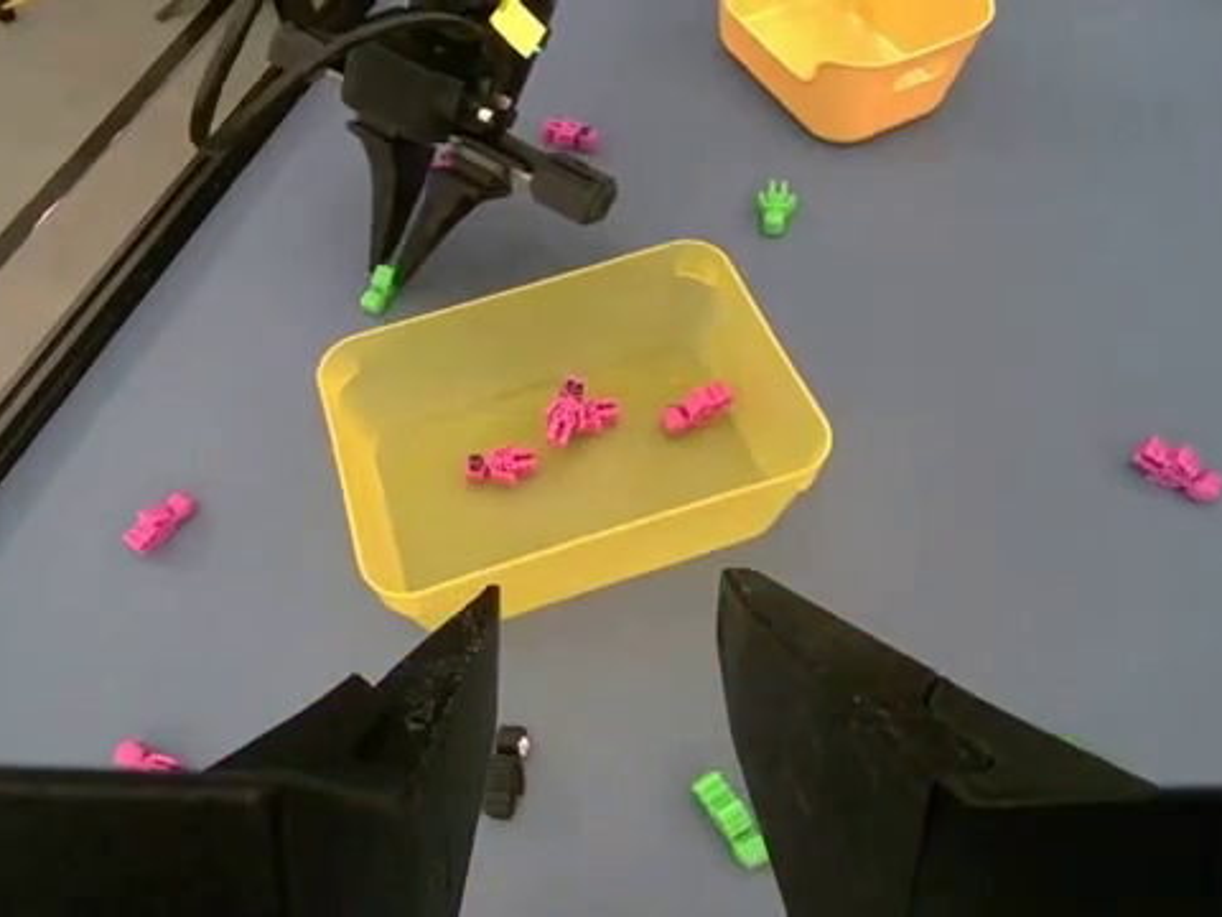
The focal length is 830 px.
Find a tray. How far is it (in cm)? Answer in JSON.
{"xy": [568, 551], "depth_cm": 30.7}
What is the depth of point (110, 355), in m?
0.455
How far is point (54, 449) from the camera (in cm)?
42.6
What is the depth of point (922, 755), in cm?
6.1
